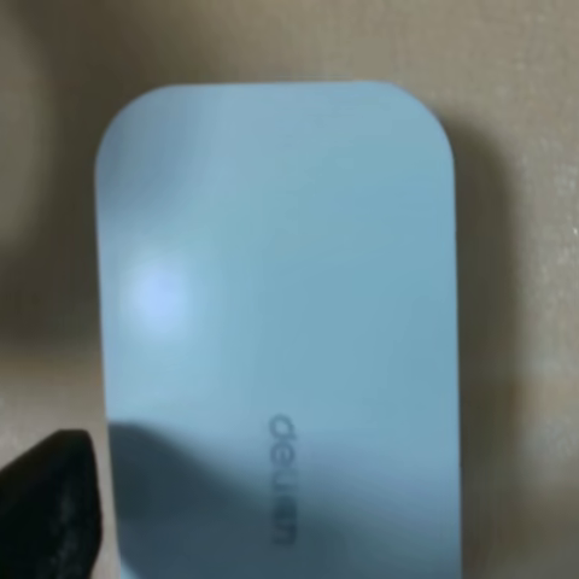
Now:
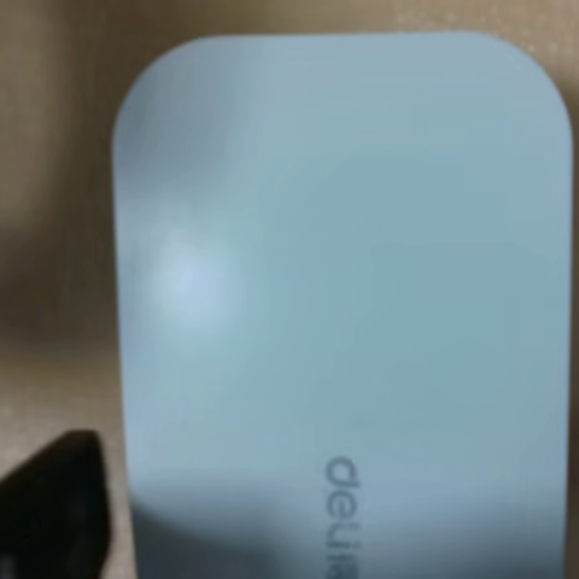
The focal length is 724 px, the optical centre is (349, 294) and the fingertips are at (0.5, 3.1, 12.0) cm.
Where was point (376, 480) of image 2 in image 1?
[308, 434]
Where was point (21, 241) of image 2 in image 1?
[13, 254]
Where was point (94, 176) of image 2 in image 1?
[77, 199]
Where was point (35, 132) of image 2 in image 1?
[26, 162]
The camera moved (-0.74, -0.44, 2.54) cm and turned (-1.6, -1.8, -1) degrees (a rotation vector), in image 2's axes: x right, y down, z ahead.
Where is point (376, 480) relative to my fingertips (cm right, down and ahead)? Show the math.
Same point in image 1: (308, 434)
Lens distortion: small
Without the rotation = (308, 434) rotated by (1.6, 1.8, 1) degrees = (329, 412)
Disparity in y = 412 − 480 = -68 px
Pixels from centre = 412 − 294 = 118 px
Depth = (focal length × move down − pixels from centre × move ahead) / disparity = (724 × (-0.44) − 118 × 2.54) / (-68) = (-318.56 − 299.72) / (-68) = -618.28 / (-68) = 9.1 cm
Right of the camera = (x − centre x) × depth / focal length = (376 − 349) × 9.1 / 724 = 0.3 cm
Down from the camera = (y − centre y) × depth / focal length = (480 − 294) × 9.1 / 724 = 2.3 cm
From the fingertips = (right, down, depth) − fingertips = (0.3, 2.3, 9.1) − (0.5, 3.1, 12.0) = (-0.2, -0.8, -2.9) cm
Would the fingertips close on that exact spot? maybe
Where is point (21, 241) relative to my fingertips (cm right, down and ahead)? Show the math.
Same point in image 1: (13, 254)
Lens distortion: small
Without the rotation = (13, 254) rotated by (1.6, 1.8, 1) degrees = (41, 229)
Disparity in x = 41 − 21 = 20 px
Pixels from centre = 41 − 349 = -308 px
Depth = (focal length × move right − pixels from centre × move ahead) / disparity = (724 × (-0.74) − (-308) × 2.54) / 20 = (-535.76 − (-782.32)) / 20 = 246.56 / 20 = 12.3 cm
Right of the camera = (x − centre x) × depth / focal length = (21 − 349) × 12.3 / 724 = -5.6 cm
Down from the camera = (y − centre y) × depth / focal length = (241 − 294) × 12.3 / 724 = -0.9 cm
From the fingertips = (right, down, depth) − fingertips = (-5.6, -0.9, 12.3) − (0.5, 3.1, 12.0) = (-6.1, -4.0, 0.3) cm
Would the fingertips close on that exact spot? no
